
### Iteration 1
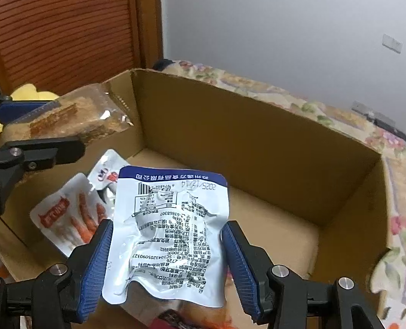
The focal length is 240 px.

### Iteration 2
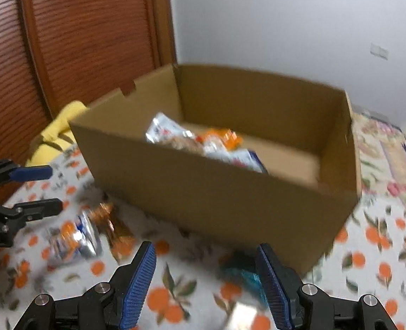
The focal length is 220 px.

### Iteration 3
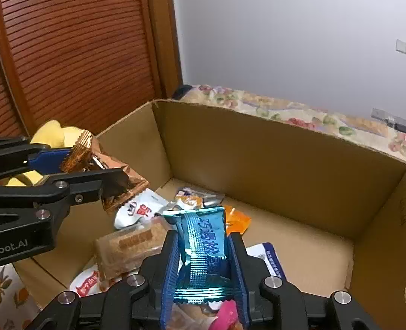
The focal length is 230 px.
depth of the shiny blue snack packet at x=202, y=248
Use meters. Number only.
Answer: 0.109
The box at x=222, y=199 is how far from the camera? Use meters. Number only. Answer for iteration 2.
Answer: 0.169
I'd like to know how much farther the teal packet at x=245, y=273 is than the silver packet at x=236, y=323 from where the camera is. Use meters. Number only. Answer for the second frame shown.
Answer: 0.028
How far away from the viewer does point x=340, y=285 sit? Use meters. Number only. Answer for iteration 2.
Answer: 0.168
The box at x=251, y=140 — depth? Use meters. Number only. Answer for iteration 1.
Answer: 0.249
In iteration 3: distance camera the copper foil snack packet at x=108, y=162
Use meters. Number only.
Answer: 0.160
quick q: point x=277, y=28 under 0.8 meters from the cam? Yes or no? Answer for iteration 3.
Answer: No
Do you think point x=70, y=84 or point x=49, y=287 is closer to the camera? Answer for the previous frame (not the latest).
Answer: point x=49, y=287
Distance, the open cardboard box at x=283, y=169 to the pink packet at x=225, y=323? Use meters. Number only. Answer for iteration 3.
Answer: 0.164
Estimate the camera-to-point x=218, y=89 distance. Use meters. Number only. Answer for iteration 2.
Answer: 0.367
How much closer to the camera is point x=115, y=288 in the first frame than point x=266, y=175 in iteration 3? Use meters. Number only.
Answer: 0.161
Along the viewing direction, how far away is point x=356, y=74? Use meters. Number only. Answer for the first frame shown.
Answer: 1.436
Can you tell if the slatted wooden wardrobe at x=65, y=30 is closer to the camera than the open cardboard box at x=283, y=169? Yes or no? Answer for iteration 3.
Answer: No
